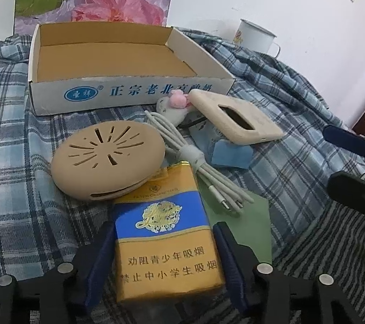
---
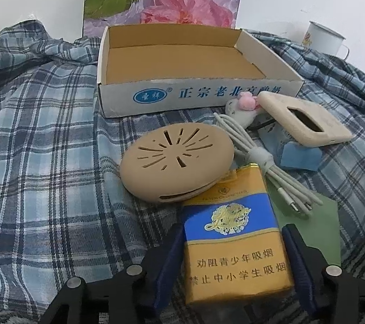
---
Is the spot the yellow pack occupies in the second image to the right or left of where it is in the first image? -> right
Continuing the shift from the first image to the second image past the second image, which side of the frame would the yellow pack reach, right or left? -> right
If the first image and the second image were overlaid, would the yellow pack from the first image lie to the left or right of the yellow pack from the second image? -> left
